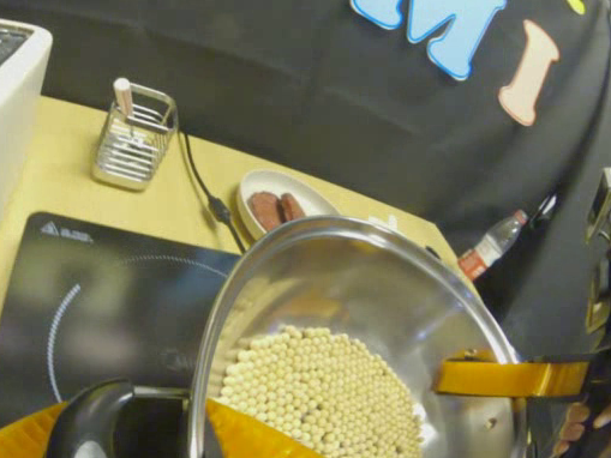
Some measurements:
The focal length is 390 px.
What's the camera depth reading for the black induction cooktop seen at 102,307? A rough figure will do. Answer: 237 mm.
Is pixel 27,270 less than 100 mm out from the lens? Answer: no
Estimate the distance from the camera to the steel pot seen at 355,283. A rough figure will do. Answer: The steel pot seen at 355,283 sits about 288 mm away.
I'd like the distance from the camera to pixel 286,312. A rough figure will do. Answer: Estimated at 258 mm.
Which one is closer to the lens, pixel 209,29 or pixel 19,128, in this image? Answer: Pixel 19,128 is closest.
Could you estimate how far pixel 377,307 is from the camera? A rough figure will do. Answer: Around 303 mm.
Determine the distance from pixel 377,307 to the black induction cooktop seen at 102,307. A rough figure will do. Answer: That's roughly 211 mm.
